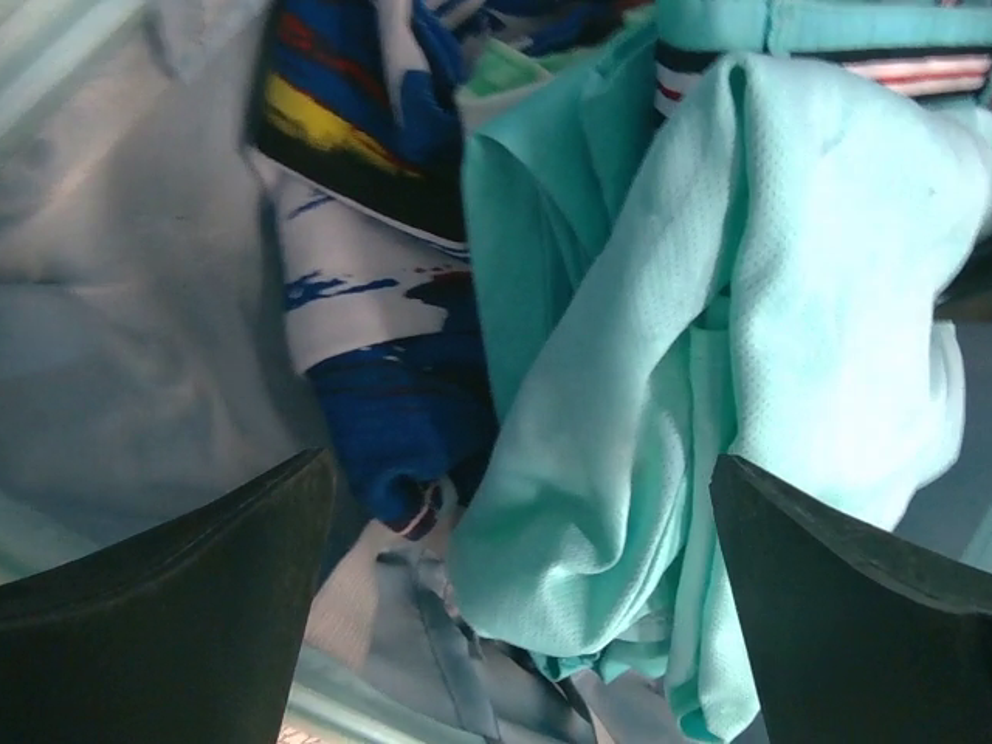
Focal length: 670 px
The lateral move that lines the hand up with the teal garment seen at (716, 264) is 0.039 meters right.
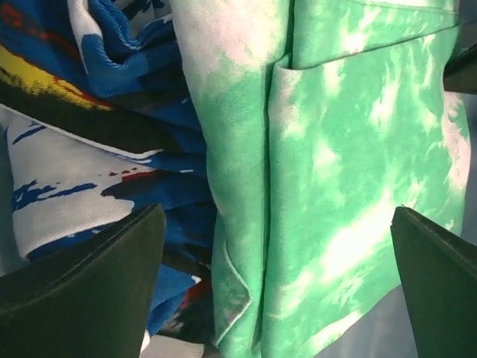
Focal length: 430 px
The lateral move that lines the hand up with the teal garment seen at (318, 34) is 0.015 meters right.
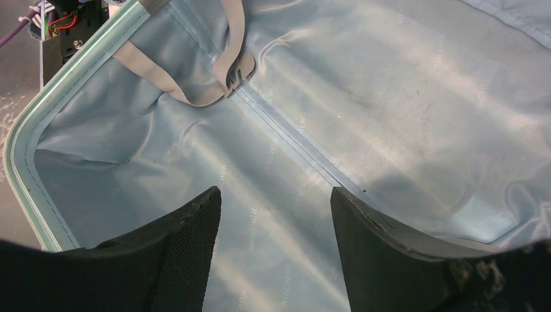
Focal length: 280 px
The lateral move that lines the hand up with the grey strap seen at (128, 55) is 0.153 meters left.
